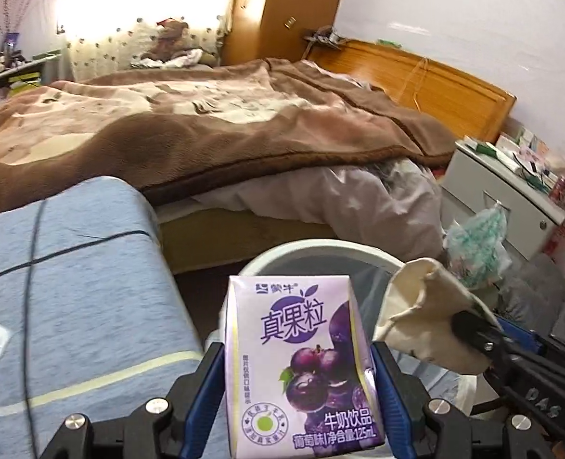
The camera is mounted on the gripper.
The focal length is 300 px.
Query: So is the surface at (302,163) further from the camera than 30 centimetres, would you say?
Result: Yes.
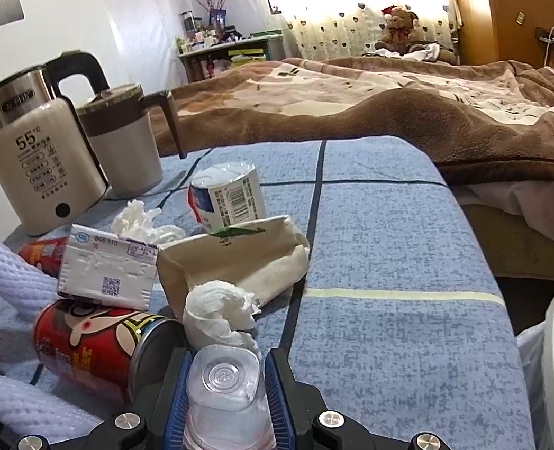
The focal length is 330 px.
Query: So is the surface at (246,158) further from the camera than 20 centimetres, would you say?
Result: Yes.
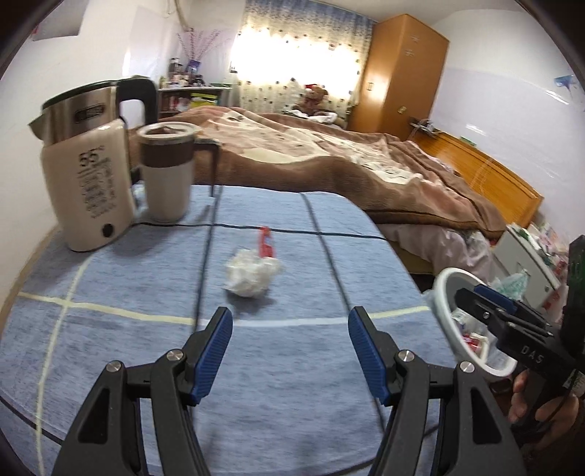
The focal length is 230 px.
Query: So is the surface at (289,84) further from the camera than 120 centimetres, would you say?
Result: Yes.
